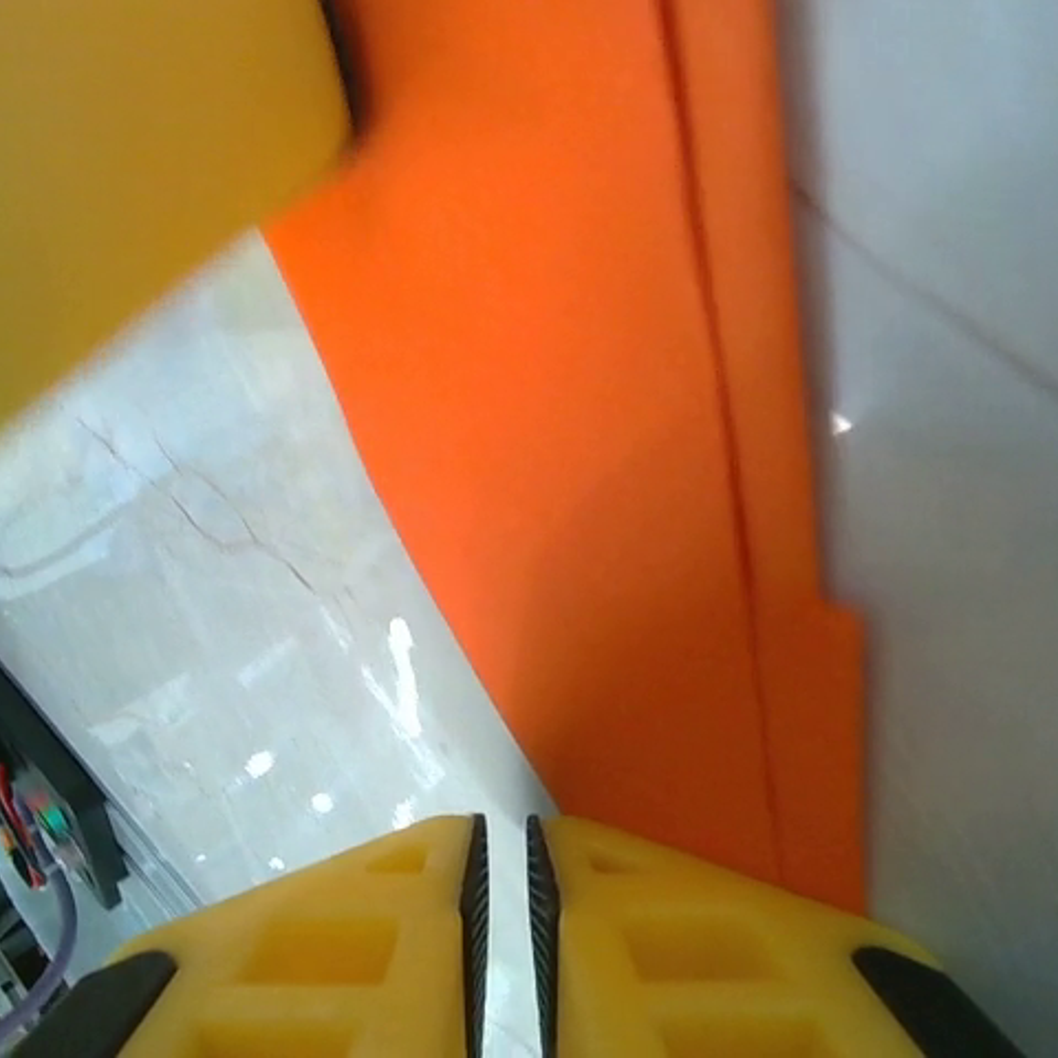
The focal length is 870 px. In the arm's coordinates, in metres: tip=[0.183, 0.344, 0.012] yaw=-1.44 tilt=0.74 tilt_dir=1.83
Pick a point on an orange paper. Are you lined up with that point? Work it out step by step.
Orange paper: at (618, 439)
Going straight down, the gripper lands at: (540, 830)
Offset right in the image ≈ 0.009 m
Offset up in the image ≈ 0.050 m
Image right, in the arm's axes = (cos(yaw), sin(yaw)) = (cos(-1.44), sin(-1.44)) = (0.130, -0.991)
Image up, in the arm's axes = (-sin(yaw), cos(yaw)) = (0.991, 0.130)
Move = offset right × image right + offset up × image up = 0.009 × (0.130, -0.991) + 0.050 × (0.991, 0.130) = (0.051, -0.002) m
Goal = tip + move = (0.183, 0.344) + (0.051, -0.002) = (0.234, 0.342) m
Length of the move = √(0.051² + (-0.002)²) = 0.051 m
Lined up (within 0.02 m)? 0.051 ≥ 0.02, so no
